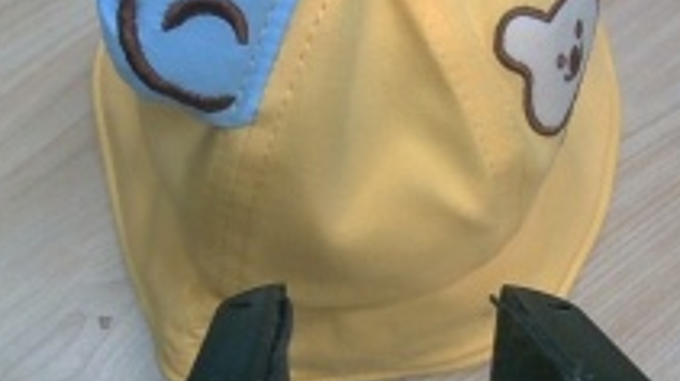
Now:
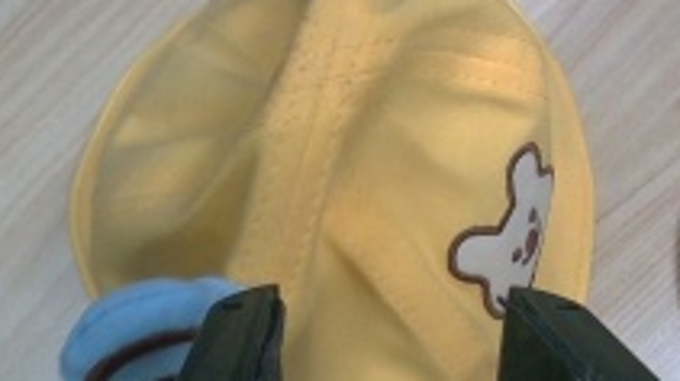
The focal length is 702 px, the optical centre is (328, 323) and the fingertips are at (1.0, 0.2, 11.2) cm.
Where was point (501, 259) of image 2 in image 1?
[548, 56]
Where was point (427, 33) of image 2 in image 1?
out of view
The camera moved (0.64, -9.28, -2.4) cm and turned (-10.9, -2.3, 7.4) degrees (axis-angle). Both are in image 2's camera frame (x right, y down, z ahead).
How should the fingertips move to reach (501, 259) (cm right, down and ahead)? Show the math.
In image 1: (548, 56)
Lens distortion: small
With the camera's turn undone = (548, 56) rotated by (10.9, 2.3, -7.4) degrees = (554, -148)
Disparity in y = -148 - 259 = -407 px
Pixels from centre = -148 - 323 = -471 px
Depth = (focal length * move down - pixels from centre * move ahead) / disparity = (702 * (-9.28) - (-471) * (-2.4)) / (-407) = (-6514.56 - 1130.4) / (-407) = -7644.96 / (-407) = 18.8 cm
Right of the camera = (x - centre x) * depth / focal length = (501 - 328) * 18.8 / 702 = 4.6 cm
Down from the camera = (y - centre y) * depth / focal length = (259 - 323) * 18.8 / 702 = -1.7 cm
Offset = (right, down, depth) - fingertips = (4.6, -1.7, 18.8) - (1.0, 0.2, 11.2) = (3.6, -1.9, 7.6) cm
Would closing now pinch that exact spot? no
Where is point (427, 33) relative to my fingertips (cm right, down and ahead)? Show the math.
In image 1: out of view, so can't triangulate
Depth by eye ≈ 15.5 cm
Right of the camera = (x - centre x) * depth / focal length = (427 - 328) * 15.5 / 702 = 2.2 cm
Down from the camera = (y - centre y) * depth / focal length = (33 - 323) * 15.5 / 702 = -6.4 cm
Offset = (right, down, depth) - fingertips = (2.2, -6.4, 15.5) - (1.0, 0.2, 11.2) = (1.2, -6.6, 4.3) cm
Would closing now pinch that exact spot? no
